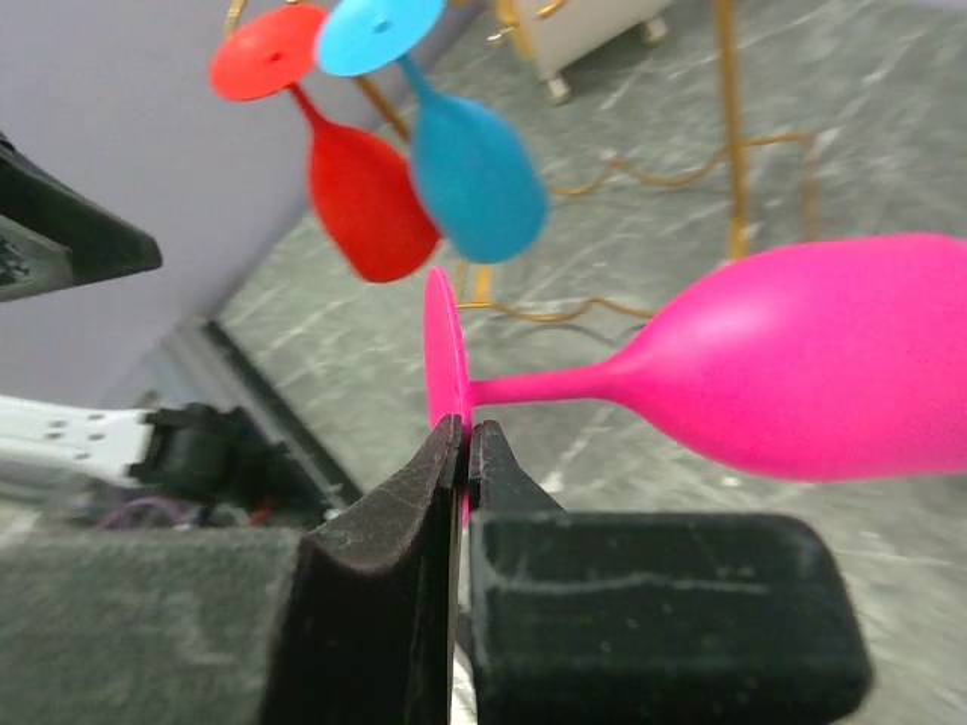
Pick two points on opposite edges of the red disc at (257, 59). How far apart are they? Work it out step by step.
Physical span ≈ 6.8 cm
Edges: (210, 83), (321, 28)
Span in pixels = √((321 − 210)² + (83 − 28)²) = 124 px
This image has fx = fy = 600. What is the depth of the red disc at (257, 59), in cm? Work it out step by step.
Depth = focal length × physical span / span in pixels = 600 × 6.8 / 124 = 32.9 cm
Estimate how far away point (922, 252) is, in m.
0.170
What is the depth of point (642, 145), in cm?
62.0
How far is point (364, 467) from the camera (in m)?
0.601
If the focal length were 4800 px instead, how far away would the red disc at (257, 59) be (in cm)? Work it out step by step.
Depth = focal length × physical span / span in pixels = 4800 × 6.8 / 124 = 263.2 cm
